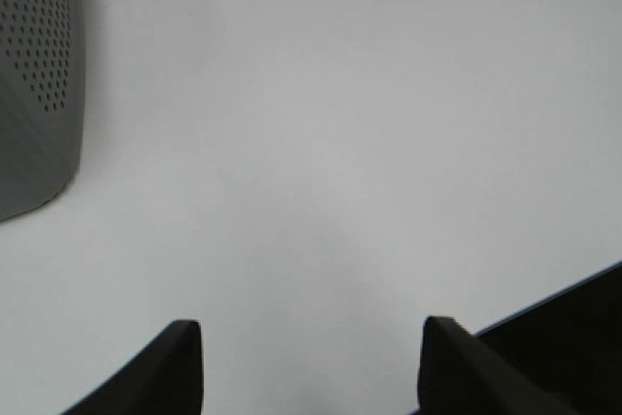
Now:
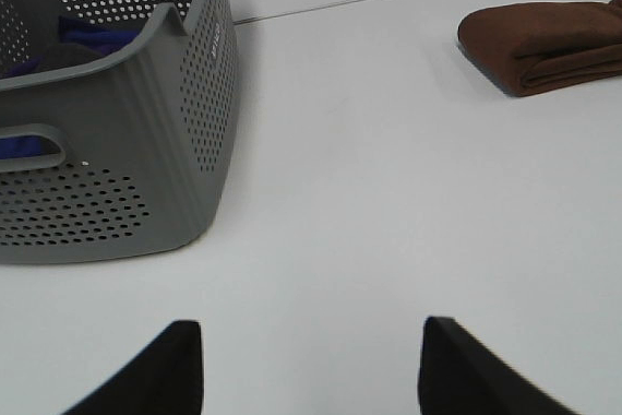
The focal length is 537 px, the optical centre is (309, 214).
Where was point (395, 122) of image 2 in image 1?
[269, 20]
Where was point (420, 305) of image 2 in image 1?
[323, 223]
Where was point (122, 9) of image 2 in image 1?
out of view
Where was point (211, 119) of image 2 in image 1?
[45, 45]
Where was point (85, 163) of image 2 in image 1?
out of view
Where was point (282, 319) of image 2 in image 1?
[178, 265]
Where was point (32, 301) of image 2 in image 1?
out of view
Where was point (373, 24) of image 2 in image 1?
out of view
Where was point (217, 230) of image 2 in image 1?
[85, 177]
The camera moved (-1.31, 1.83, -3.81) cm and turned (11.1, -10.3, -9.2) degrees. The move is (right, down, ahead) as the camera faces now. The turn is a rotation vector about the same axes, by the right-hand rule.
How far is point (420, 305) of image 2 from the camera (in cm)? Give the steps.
Match in image 1: (323, 223)
Lens distortion: small
Without the rotation = (323, 223) rotated by (-11.1, 10.3, 9.2) degrees = (412, 340)
Disparity in y = 340 − 305 = 35 px
Pixels from centre = 340 − 214 = 126 px
Depth = (focal length × move down − pixels from centre × move ahead) ÷ disparity = (537 × 1.83 − 126 × (-3.81)) ÷ 35 = (982.71 − (-480.06)) ÷ 35 = 1462.77 ÷ 35 = 41.8 cm
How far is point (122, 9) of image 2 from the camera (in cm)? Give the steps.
Match in image 1: out of view, so can't triangulate
Estimated depth ≈ 64.4 cm
